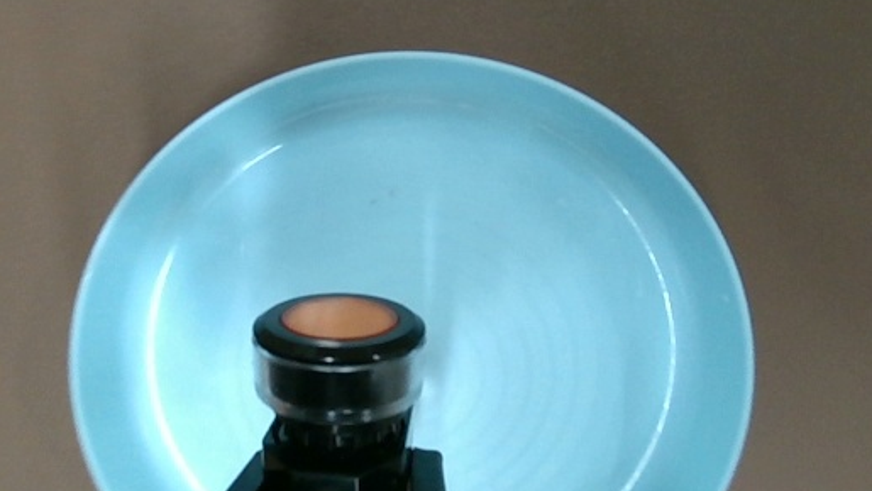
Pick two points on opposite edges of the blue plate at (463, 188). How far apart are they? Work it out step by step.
True size ~ 17.9 cm
Edge pixels: (83, 277), (751, 333)
Size in pixels = sqrt((751 - 83)**2 + (333 - 277)**2) = 670 px
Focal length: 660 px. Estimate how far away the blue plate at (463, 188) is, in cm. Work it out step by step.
Distance = focal length * true size / size in pixels = 660 * 17.9 / 670 = 17.6 cm
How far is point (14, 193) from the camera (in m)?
0.189
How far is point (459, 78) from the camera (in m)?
0.162
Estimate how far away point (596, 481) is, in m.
0.198
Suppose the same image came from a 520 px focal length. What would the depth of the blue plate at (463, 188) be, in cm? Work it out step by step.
Distance = focal length * true size / size in pixels = 520 * 17.9 / 670 = 13.9 cm
